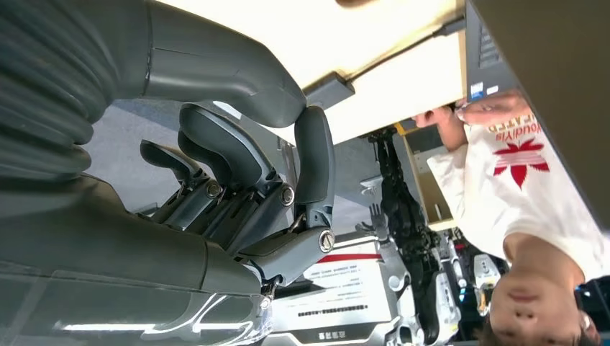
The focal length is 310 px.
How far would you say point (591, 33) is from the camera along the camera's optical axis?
0.19 m

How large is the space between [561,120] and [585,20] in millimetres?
77

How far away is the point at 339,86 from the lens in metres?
0.38

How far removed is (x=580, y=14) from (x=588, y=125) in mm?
86

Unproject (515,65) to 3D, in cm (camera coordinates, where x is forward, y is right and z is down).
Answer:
(20.8, 14.4, -7.5)

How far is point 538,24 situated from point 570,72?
0.05 metres

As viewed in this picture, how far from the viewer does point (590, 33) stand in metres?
0.19

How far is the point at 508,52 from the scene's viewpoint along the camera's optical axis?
8.48 inches

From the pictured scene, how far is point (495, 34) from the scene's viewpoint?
0.23 m

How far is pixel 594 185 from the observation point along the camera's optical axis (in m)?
0.16

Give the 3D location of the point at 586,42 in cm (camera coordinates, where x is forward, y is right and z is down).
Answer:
(19.1, 17.6, -8.3)

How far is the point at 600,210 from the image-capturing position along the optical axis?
5.98 inches

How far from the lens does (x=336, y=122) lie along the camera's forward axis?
498mm

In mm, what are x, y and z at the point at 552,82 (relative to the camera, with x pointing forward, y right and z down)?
(191, 154, -59)

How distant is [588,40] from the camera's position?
0.19 metres
